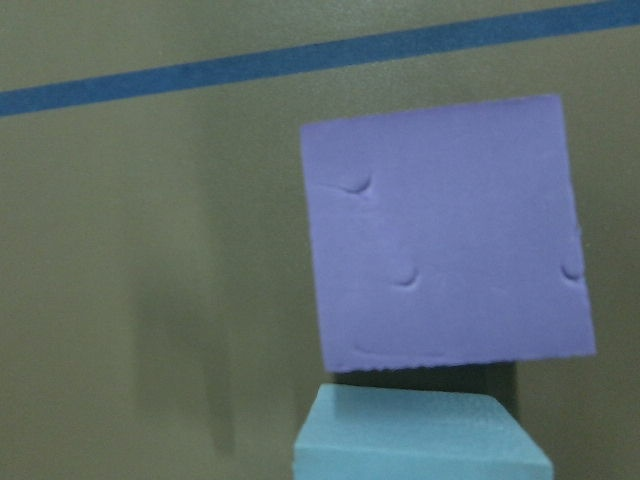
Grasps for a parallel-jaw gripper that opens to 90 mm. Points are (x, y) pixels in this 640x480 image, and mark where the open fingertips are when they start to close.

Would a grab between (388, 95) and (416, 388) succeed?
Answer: Yes

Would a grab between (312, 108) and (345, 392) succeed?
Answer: Yes

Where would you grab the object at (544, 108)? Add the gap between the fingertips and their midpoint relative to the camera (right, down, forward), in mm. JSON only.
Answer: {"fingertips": [[280, 261], [585, 228]], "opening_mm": 88, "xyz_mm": [32, 2, 136]}

